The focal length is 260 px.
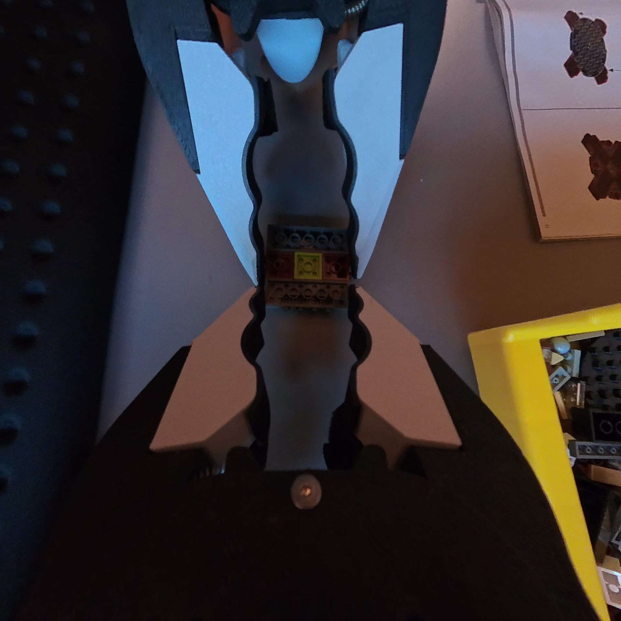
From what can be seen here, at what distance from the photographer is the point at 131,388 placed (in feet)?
0.480

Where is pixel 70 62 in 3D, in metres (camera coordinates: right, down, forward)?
(-0.138, -0.143, 0.150)

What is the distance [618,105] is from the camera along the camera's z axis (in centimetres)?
19.1

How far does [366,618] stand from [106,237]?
0.615 ft

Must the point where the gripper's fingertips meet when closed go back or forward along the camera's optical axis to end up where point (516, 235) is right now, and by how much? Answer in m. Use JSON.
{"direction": "forward", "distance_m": 0.020}

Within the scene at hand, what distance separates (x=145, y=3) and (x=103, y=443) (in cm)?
13.0

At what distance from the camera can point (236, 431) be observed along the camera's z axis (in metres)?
0.067

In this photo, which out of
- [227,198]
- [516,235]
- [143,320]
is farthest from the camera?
[516,235]

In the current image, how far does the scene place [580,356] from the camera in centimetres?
15.5

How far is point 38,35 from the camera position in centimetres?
15.1

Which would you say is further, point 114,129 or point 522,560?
point 114,129

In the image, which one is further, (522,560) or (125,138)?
(125,138)

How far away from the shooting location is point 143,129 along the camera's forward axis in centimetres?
16.9

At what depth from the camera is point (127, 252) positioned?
157mm

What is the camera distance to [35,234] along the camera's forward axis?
13.5cm

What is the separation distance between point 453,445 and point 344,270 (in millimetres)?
107

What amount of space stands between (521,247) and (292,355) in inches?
6.54

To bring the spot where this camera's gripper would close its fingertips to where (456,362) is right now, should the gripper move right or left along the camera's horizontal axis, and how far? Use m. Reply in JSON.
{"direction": "right", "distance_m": 0.091}

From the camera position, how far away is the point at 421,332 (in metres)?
0.161

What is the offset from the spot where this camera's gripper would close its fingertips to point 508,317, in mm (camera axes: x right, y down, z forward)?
(127, 18, 12)

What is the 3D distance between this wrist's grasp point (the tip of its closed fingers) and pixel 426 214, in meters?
0.094

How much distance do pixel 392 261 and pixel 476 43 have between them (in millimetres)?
184

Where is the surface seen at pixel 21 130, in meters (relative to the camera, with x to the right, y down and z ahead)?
(-0.158, -0.098, 0.143)

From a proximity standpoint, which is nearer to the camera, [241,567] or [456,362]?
[241,567]

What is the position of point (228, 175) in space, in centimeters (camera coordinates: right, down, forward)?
(-3.5, -5.7, 11.1)

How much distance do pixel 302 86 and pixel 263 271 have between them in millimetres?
138

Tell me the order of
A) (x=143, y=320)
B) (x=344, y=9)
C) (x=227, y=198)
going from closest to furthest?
(x=344, y=9) < (x=227, y=198) < (x=143, y=320)
